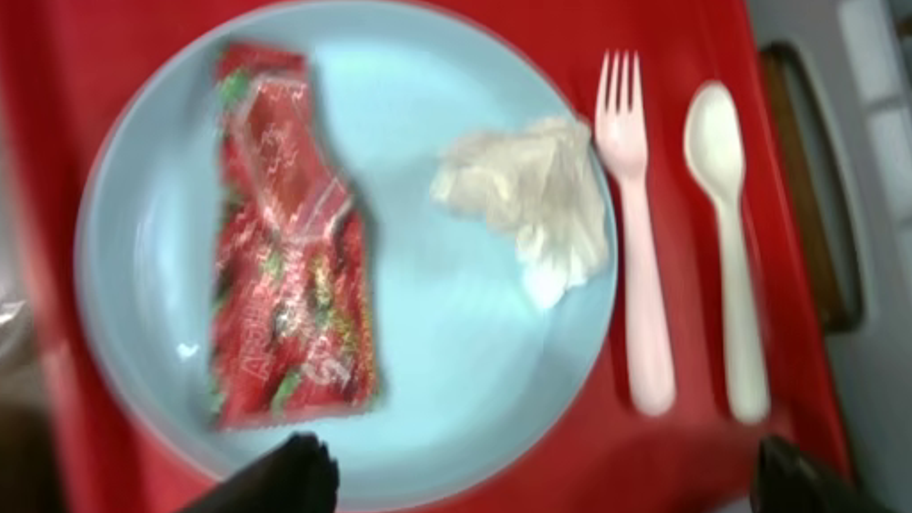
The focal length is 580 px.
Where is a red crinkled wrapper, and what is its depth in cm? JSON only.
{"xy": [291, 328], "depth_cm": 20.3}
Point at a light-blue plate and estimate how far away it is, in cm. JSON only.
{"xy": [485, 358], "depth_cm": 23.3}
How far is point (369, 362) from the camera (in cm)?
21.2
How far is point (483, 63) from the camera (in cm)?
23.1
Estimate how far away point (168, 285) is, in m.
0.196
